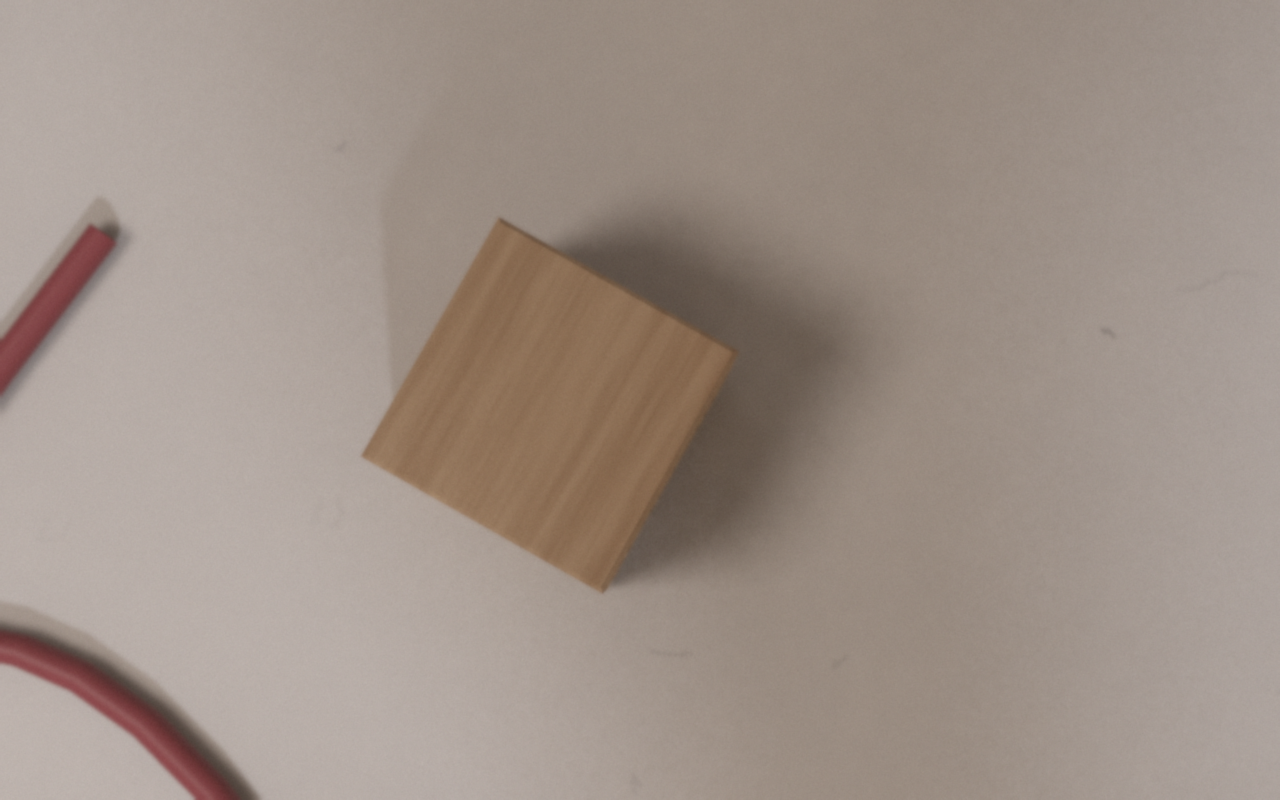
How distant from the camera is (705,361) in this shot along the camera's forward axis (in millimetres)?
245

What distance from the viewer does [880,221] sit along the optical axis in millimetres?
284

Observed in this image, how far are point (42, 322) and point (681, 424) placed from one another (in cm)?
10.4

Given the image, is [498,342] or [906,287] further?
[906,287]

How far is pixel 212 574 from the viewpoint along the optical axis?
11.01 inches

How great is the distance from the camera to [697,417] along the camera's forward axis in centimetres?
24.4

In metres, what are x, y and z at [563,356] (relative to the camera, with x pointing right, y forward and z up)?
(-0.010, 0.245, 0.006)

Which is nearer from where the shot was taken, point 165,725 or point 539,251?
point 539,251

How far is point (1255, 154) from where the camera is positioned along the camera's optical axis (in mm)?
285

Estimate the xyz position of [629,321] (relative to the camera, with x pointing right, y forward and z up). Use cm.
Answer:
(-0.1, 24.5, 1.1)

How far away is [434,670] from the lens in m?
0.278

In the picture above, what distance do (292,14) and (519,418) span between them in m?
0.086

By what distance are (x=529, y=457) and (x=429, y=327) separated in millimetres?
47

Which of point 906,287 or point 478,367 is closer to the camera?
point 478,367

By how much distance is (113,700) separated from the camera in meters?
0.273

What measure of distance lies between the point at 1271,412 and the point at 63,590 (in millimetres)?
188

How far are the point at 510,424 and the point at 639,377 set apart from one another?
0.018m

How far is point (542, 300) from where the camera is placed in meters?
0.245

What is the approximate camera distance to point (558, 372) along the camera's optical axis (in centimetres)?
24.4

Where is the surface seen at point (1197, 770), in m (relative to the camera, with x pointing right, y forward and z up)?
(0.085, 0.277, -0.056)

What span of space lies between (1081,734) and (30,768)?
16.0 centimetres
